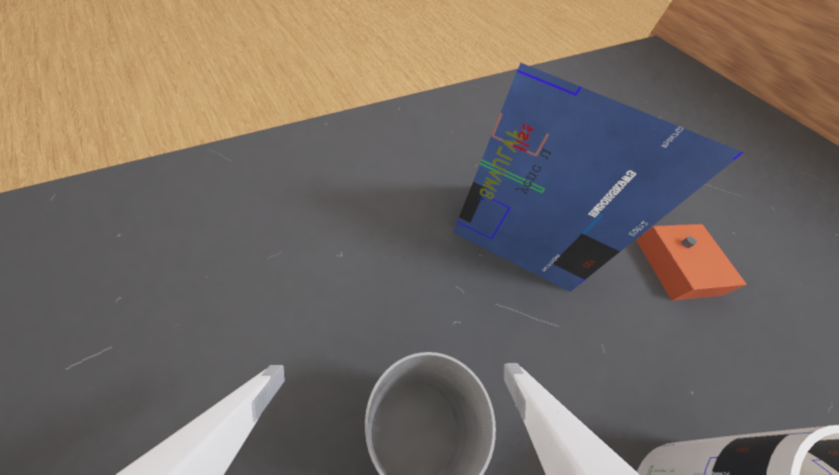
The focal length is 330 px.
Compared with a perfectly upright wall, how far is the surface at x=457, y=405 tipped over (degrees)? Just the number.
3
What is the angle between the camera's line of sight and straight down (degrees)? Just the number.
35
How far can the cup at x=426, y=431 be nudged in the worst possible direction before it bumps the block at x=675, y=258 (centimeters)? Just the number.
21.6
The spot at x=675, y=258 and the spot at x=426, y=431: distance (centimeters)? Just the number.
24.9
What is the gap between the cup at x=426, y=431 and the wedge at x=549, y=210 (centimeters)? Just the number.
12.0
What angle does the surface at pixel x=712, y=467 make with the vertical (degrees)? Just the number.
2
